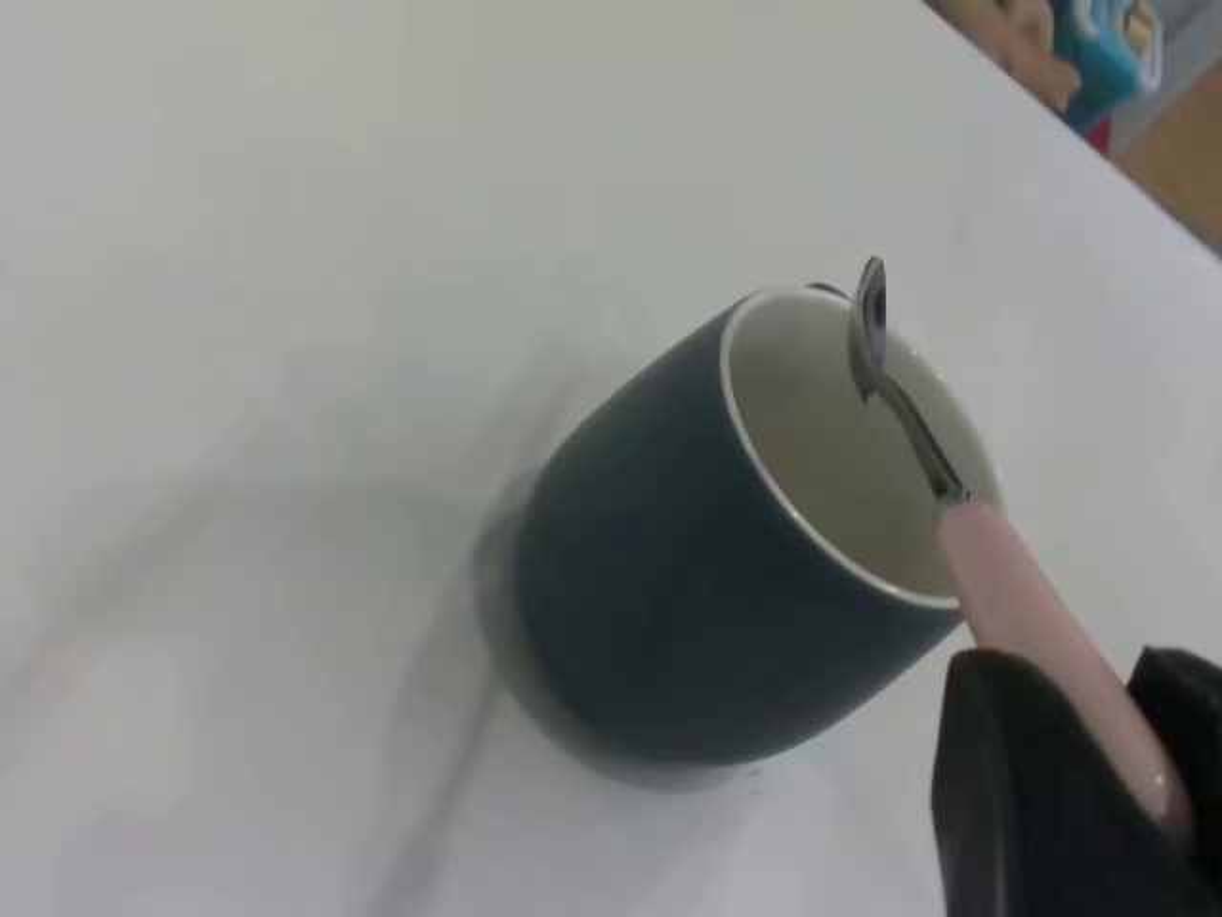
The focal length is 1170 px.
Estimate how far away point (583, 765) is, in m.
0.28
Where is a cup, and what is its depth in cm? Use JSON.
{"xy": [732, 574], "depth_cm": 23.0}
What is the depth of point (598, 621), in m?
0.26
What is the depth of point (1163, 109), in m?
1.47
